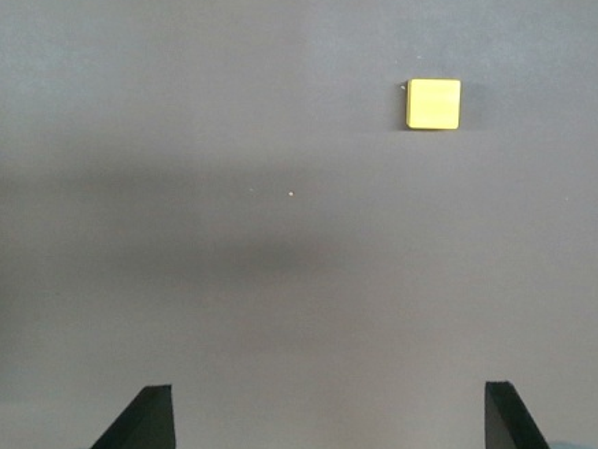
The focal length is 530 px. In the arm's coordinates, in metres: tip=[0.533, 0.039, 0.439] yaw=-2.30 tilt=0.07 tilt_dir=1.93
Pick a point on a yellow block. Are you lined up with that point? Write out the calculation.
Yellow block: at (433, 99)
Spot straight below the gripper: (364, 182)
Gap right in the picture ~ 0.073 m
Gap up in the picture ~ 0.091 m
Picture right, in the arm's axes = (cos(yaw), sin(yaw)) = (cos(-2.30), sin(-2.30)) = (-0.666, -0.746)
Picture up, in the arm's axes = (-sin(yaw), cos(yaw)) = (0.746, -0.666)
Move = gap right * picture right + gap up * picture up = 0.073 * (-0.666, -0.746) + 0.091 * (0.746, -0.666) = (0.019, -0.115) m
Goal = tip + move = (0.533, 0.039) + (0.019, -0.115) = (0.552, -0.076) m
Distance to move = sqrt(0.019**2 + (-0.115)**2) = 0.117 m
Lined up (within 0.02 m)? 0.117 >= 0.02, so no
